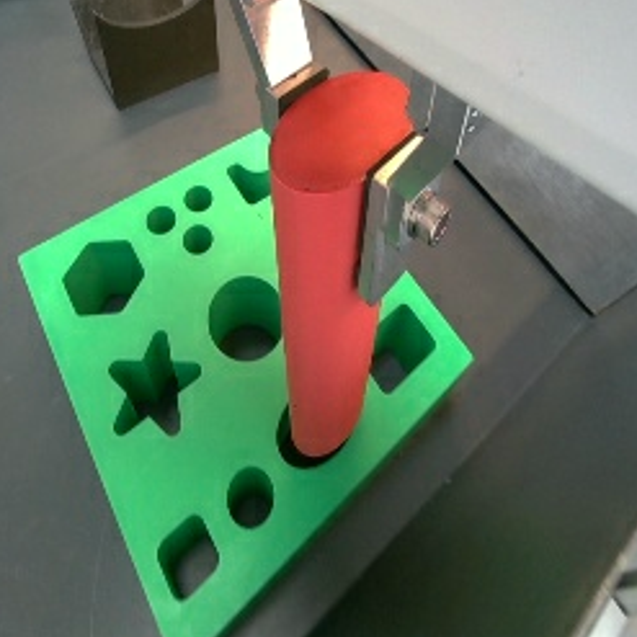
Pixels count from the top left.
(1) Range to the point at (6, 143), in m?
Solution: 0.379 metres or so.
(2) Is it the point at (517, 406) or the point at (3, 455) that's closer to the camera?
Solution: That's the point at (3, 455).
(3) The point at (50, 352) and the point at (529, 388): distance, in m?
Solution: Roughly 0.383 metres.
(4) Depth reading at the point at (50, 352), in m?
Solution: Roughly 0.300 metres.
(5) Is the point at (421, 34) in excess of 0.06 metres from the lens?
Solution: Yep
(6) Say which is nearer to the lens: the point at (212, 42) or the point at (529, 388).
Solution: The point at (529, 388) is closer to the camera.
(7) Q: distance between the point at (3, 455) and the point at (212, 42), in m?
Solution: 0.359 metres
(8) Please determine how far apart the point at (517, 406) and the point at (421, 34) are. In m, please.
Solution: Close to 0.297 metres.
